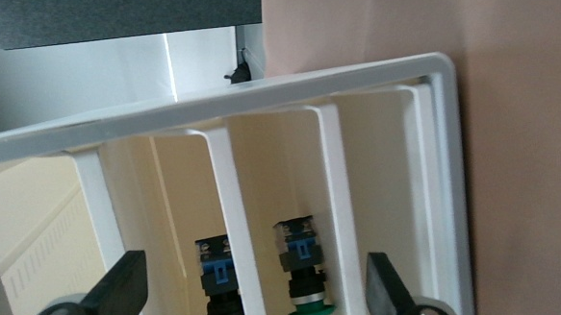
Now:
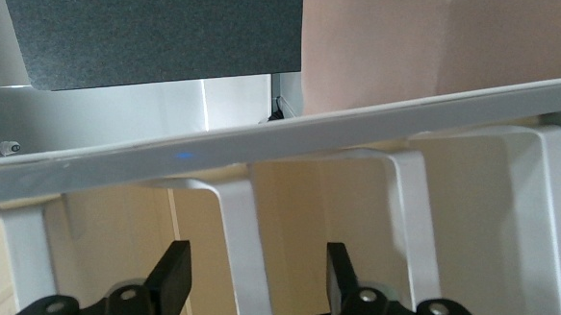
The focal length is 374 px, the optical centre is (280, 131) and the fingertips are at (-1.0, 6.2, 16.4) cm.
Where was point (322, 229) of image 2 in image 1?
[277, 157]
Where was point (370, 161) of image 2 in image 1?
[304, 112]
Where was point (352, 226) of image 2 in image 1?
[296, 155]
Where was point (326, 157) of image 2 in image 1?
[275, 111]
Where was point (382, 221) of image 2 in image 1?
[315, 153]
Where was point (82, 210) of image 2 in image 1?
[117, 152]
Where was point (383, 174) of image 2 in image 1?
[314, 120]
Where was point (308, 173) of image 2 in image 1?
[264, 120]
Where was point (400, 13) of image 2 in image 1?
out of view
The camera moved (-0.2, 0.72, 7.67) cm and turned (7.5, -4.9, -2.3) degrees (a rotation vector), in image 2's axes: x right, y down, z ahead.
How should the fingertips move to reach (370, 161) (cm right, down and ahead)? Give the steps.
Same point in image 1: (304, 112)
Lens distortion: small
With the camera's turn undone = (304, 112) rotated by (-7.5, 4.9, 2.3) degrees = (336, 163)
Shift in x = 336 - 370 = -34 px
Pixels from centre = 336 - 280 = 56 px
Depth = (focal length × move right - pixels from centre × move ahead) / shift = (374 × (-0.2) - 56 × 7.67) / (-34) = (-74.8 - 429.52) / (-34) = -504.32 / (-34) = 14.8 cm
Right of the camera = (x - centre x) × depth / focal length = (370 - 280) × 14.8 / 374 = 3.6 cm
Down from the camera = (y - centre y) × depth / focal length = (161 - 131) × 14.8 / 374 = 1.2 cm
From the fingertips = (right, down, depth) - fingertips = (3.6, 1.2, 14.8) - (-1.0, 6.2, 16.4) = (4.6, -5.0, -1.6) cm
Would the fingertips close on that exact spot? no
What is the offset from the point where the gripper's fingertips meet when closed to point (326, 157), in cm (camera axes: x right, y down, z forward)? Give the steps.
Same point in image 1: (275, 111)
Lens distortion: small
With the camera's turn undone = (275, 111) rotated by (-7.5, 4.9, 2.3) degrees = (307, 161)
Shift in x = 307 - 326 = -19 px
Pixels from centre = 307 - 280 = 27 px
Depth = (focal length × move right - pixels from centre × move ahead) / shift = (374 × (-0.2) - 27 × 7.67) / (-19) = (-74.8 - 207.09) / (-19) = -281.89 / (-19) = 14.8 cm
Right of the camera = (x - centre x) × depth / focal length = (326 - 280) × 14.8 / 374 = 1.8 cm
Down from the camera = (y - centre y) × depth / focal length = (157 - 131) × 14.8 / 374 = 1.0 cm
From the fingertips = (right, down, depth) - fingertips = (1.8, 1.0, 14.8) - (-1.0, 6.2, 16.4) = (2.8, -5.2, -1.6) cm
Would the fingertips close on that exact spot? no
